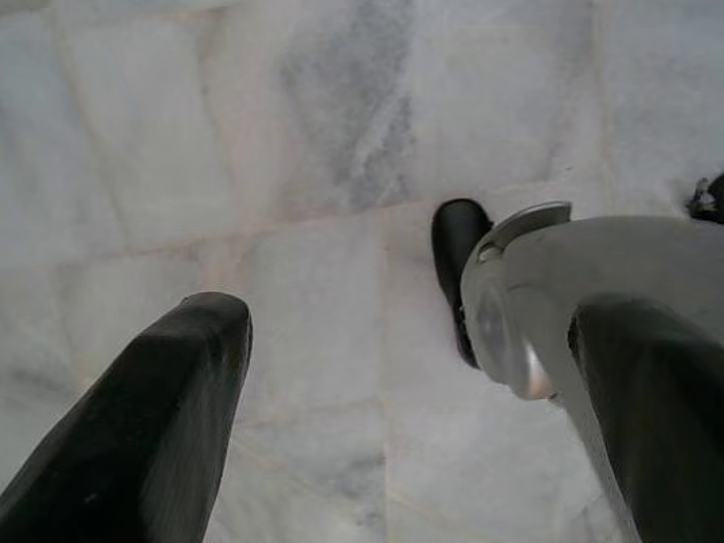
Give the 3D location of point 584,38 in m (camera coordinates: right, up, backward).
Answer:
(0.234, 0.245, -0.570)

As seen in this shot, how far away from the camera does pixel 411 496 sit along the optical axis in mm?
669

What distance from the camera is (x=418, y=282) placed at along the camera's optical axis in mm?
625

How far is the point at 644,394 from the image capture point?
0.08 m

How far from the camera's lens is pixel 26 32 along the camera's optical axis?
2.049ft

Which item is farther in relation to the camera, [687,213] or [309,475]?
[309,475]

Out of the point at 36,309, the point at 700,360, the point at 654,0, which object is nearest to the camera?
the point at 700,360

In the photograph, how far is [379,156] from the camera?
607 mm

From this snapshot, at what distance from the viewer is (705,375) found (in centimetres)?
6.7

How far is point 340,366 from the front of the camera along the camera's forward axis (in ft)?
2.14

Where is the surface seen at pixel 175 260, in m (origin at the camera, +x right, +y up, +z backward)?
(-0.219, 0.013, -0.649)

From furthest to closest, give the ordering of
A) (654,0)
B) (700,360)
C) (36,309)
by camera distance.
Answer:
1. (36,309)
2. (654,0)
3. (700,360)

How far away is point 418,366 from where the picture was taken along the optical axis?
642 mm

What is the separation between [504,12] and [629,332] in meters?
0.58

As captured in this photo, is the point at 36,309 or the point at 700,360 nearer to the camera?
the point at 700,360

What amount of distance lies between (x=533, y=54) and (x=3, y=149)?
0.61 meters

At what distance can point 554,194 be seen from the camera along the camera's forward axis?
23.44 inches

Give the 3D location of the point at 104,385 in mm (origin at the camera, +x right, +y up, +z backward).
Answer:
(-31, -14, -67)

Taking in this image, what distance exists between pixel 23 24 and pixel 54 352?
38.0 centimetres

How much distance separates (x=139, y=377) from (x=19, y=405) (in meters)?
0.77

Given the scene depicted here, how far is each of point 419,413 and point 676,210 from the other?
0.37 metres

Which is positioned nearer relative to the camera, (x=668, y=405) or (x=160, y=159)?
(x=668, y=405)

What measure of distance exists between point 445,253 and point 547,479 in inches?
12.03
